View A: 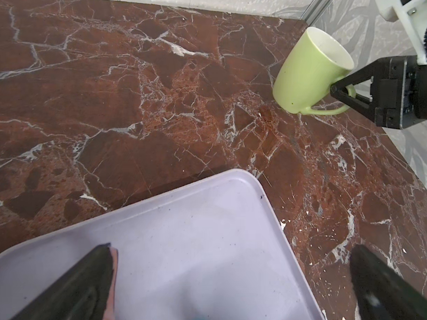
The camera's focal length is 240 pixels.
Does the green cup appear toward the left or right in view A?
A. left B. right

B

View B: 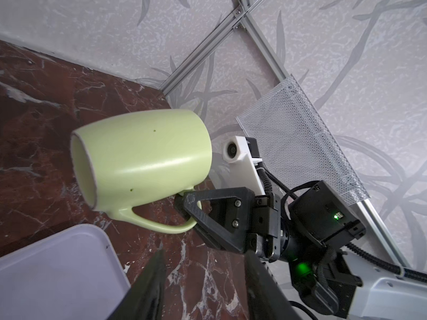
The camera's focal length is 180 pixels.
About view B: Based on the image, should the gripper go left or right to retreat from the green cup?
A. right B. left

A

